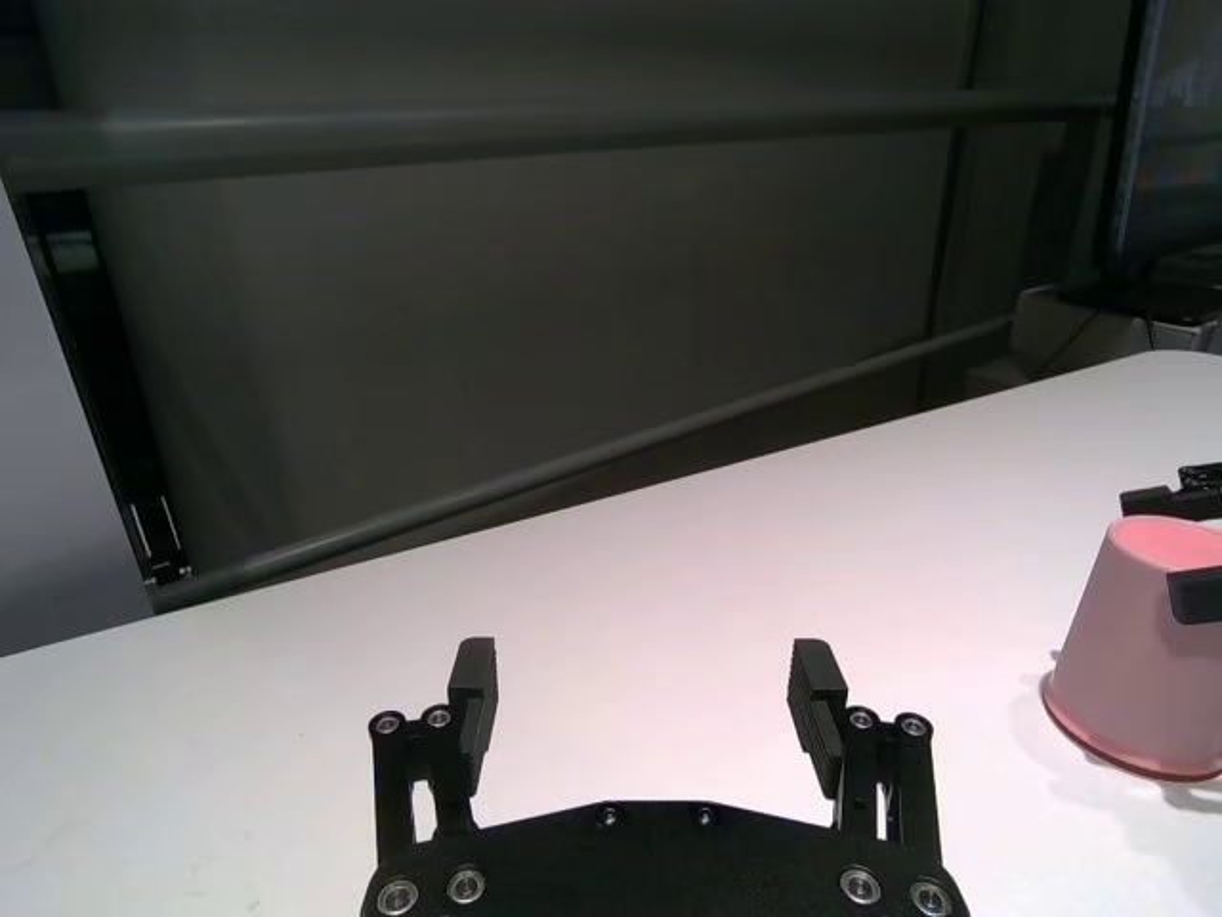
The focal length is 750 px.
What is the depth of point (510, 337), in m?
0.94
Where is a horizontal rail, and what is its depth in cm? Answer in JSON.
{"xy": [575, 134], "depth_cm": 67.8}
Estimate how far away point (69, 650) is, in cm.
37.3
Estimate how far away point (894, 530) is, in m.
0.46
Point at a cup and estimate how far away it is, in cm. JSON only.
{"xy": [1144, 652], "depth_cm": 28.0}
